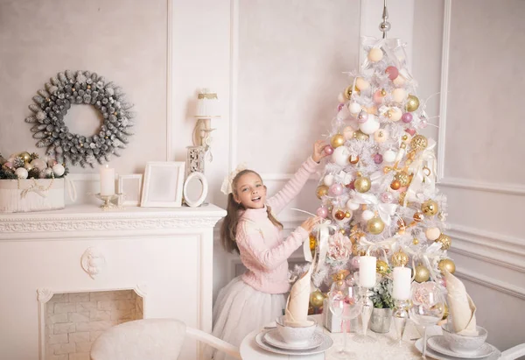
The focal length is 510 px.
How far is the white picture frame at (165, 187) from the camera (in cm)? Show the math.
Endpoints: (163, 161), (163, 207)
Real span: about 27.6 cm
Apparent span = 207 - 161 = 46 px
Depth = focal length * real span / apparent span = 510 * 27.6 / 46 = 306.0 cm
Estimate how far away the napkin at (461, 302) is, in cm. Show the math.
Endpoints: (454, 275), (463, 335)
Real span: about 23.1 cm
Apparent span = sqrt((463 - 454)^2 + (335 - 275)^2) = 61 px
Depth = focal length * real span / apparent span = 510 * 23.1 / 61 = 193.1 cm
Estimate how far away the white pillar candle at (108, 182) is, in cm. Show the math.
Endpoints: (107, 164), (107, 196)
Real span: about 17.7 cm
Apparent span = 196 - 164 = 32 px
Depth = focal length * real span / apparent span = 510 * 17.7 / 32 = 282.1 cm
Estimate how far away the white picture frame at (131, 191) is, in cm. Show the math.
Endpoints: (131, 173), (131, 206)
Real span: about 19.1 cm
Apparent span = 206 - 173 = 33 px
Depth = focal length * real span / apparent span = 510 * 19.1 / 33 = 295.2 cm
